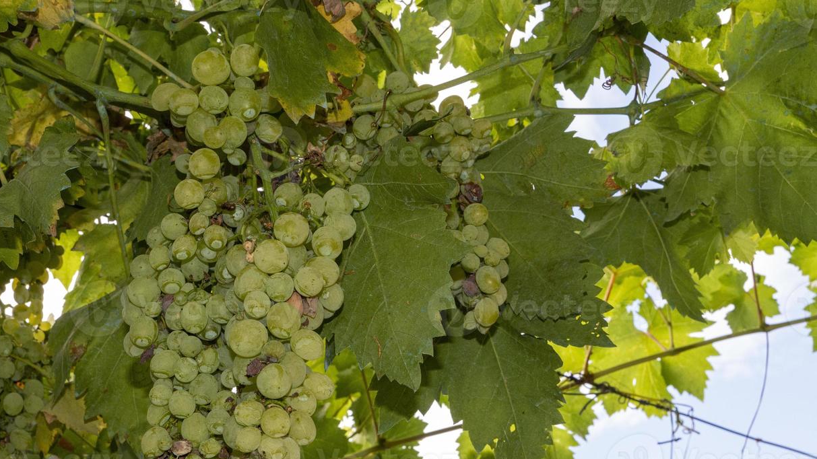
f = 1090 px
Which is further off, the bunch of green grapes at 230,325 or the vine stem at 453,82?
vine stem
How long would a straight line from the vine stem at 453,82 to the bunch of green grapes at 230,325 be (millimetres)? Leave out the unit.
175
